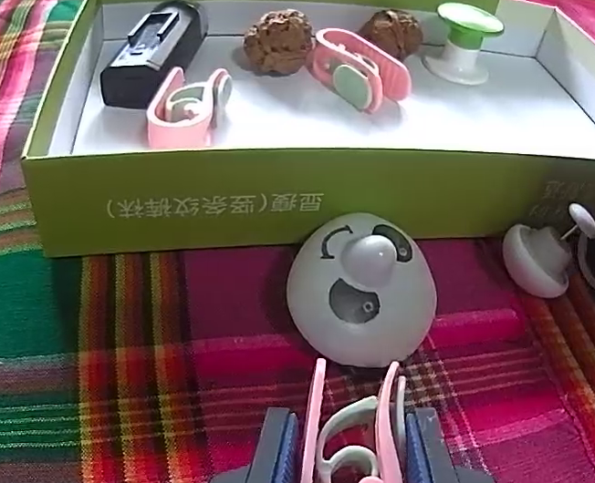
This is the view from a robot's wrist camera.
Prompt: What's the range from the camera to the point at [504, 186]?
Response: Close to 6.4 inches.

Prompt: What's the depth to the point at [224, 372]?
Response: About 5.4 inches.

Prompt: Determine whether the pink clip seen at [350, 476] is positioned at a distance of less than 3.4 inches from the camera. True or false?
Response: false

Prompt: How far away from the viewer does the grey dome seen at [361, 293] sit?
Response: Depth: 5.4 inches.

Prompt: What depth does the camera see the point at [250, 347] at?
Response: About 5.7 inches from the camera.

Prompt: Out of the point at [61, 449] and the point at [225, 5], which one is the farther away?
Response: Probably the point at [225, 5].

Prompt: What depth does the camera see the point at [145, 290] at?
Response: I'd say 6.1 inches.

